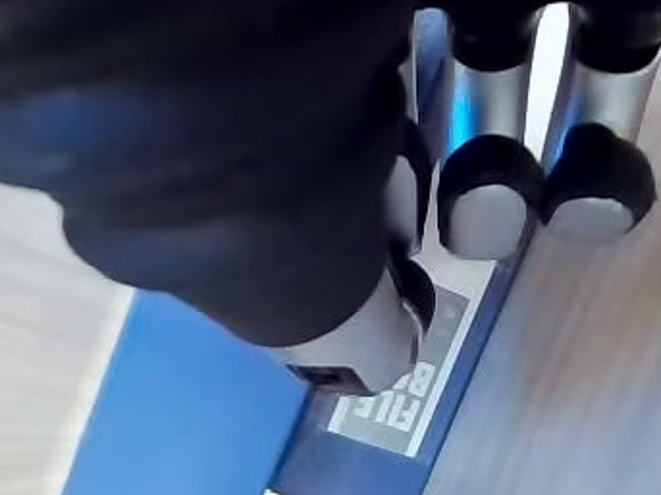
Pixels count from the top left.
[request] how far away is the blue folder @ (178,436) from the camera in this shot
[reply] Roughly 161 millimeters.
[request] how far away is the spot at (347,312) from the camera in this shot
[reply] Roughly 93 millimeters.
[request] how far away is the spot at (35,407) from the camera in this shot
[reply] Roughly 324 millimeters.
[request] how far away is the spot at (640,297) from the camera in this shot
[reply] Roughly 111 millimeters.
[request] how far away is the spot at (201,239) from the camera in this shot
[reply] Roughly 67 millimeters.
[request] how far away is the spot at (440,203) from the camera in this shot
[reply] Roughly 118 millimeters.
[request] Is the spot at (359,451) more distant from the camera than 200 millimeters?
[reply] No.
